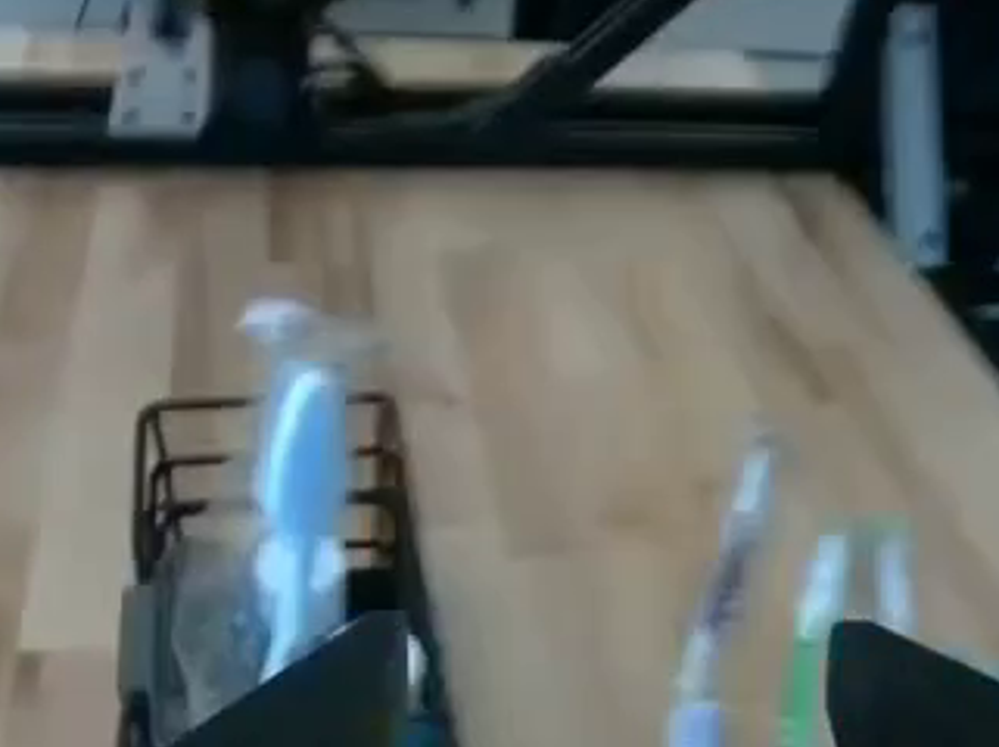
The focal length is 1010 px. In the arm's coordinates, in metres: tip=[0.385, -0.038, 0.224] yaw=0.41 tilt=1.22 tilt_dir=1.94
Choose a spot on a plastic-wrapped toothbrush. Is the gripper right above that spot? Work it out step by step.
Plastic-wrapped toothbrush: at (695, 692)
Spot straight below the gripper: below the image
Offset right in the image ≈ 0.089 m
Offset up in the image ≈ 0.205 m
Image right, in the arm's axes = (cos(yaw), sin(yaw)) = (cos(0.41), sin(0.41)) = (0.917, 0.399)
Image up, in the arm's axes = (-sin(yaw), cos(yaw)) = (-0.399, 0.917)
Move = offset right × image right + offset up × image up = 0.089 × (0.917, 0.399) + 0.205 × (-0.399, 0.917) = (0.000, 0.223) m
Goal = tip + move = (0.385, -0.038) + (0.000, 0.223) = (0.385, 0.185) m
Length of the move = √(0.000² + 0.223²) = 0.223 m
Lined up (within 0.02 m)? 0.223 ≥ 0.02, so no
